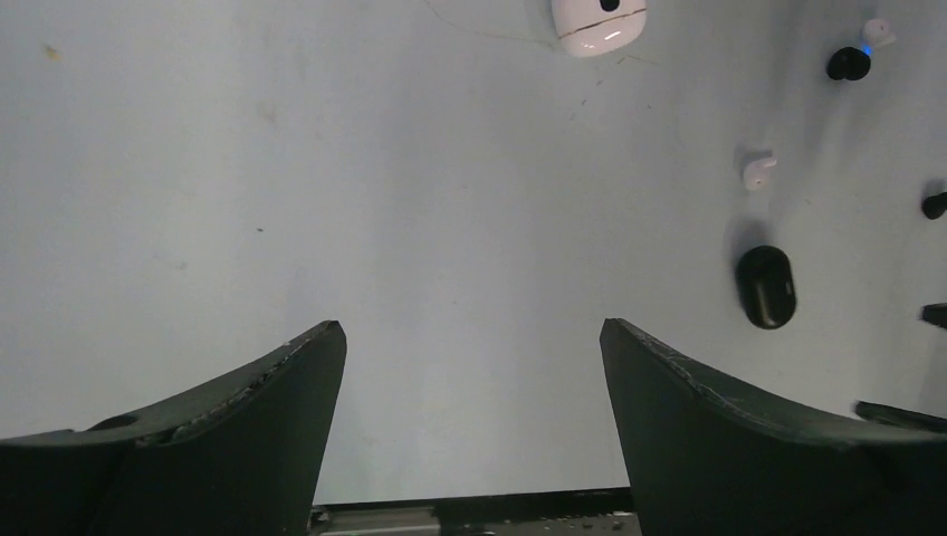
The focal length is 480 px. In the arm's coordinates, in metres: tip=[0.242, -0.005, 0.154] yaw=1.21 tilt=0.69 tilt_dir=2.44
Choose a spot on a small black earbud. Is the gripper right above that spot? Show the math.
Small black earbud: at (850, 64)
Going straight down, the gripper lands at: (409, 248)
Error right in the picture ≈ 0.312 m
Error up in the picture ≈ 0.114 m
Picture right, in the arm's axes = (cos(yaw), sin(yaw)) = (cos(1.21), sin(1.21)) = (0.353, 0.936)
Picture up, in the arm's axes = (-sin(yaw), cos(yaw)) = (-0.936, 0.353)
Move = error right × picture right + error up × picture up = 0.312 × (0.353, 0.936) + 0.114 × (-0.936, 0.353) = (0.003, 0.332) m
Goal = tip + move = (0.242, -0.005) + (0.003, 0.332) = (0.245, 0.327) m
Length of the move = √(0.003² + 0.332²) = 0.332 m
Lined up (within 0.02 m)? 0.332 ≥ 0.02, so no
